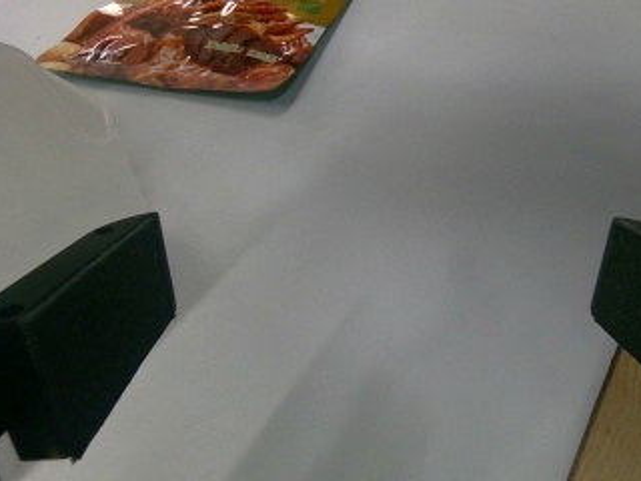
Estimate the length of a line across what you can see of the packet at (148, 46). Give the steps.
Actual span ~ 16.2 cm
Endpoints: (55, 46), (313, 46)
Span in pixels = 313 - 55 = 258 px
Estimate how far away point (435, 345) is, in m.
0.147
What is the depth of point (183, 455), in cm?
12.9
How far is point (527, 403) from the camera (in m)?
0.135
